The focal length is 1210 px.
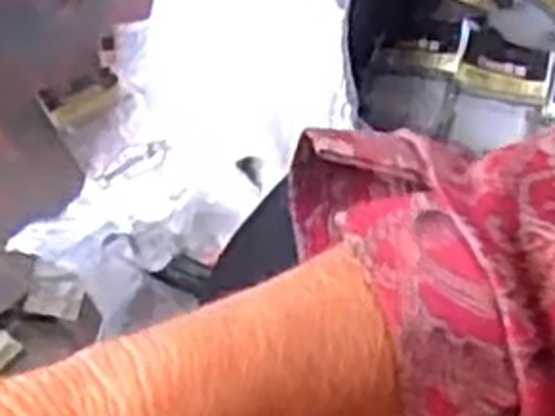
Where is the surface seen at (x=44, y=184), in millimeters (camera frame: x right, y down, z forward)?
(-169, -18, 884)

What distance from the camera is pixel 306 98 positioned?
0.892 meters

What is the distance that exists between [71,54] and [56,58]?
0.012 metres

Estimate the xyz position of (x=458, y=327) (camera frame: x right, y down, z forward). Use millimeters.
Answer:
(40, 26, 271)

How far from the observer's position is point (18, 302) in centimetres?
83.0

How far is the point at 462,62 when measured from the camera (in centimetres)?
84.7

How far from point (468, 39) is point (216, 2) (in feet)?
0.662

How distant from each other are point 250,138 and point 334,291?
1.991 ft

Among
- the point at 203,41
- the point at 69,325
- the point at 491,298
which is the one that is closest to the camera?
the point at 491,298

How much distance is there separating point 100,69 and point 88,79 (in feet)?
0.039

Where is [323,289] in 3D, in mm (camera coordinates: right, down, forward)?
(10, 18, 265)

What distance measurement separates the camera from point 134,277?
0.824m

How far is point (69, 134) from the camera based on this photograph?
915 mm

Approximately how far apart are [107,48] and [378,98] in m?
0.246

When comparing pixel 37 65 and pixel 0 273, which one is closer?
pixel 0 273

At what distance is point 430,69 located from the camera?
33.30 inches

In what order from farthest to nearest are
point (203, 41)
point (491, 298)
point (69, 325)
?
point (203, 41), point (69, 325), point (491, 298)

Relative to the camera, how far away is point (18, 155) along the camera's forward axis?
90.2cm

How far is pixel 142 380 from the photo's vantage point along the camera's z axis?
23.4 centimetres

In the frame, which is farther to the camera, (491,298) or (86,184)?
(86,184)

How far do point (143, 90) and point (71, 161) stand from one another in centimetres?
7.8

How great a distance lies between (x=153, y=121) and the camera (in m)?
0.892
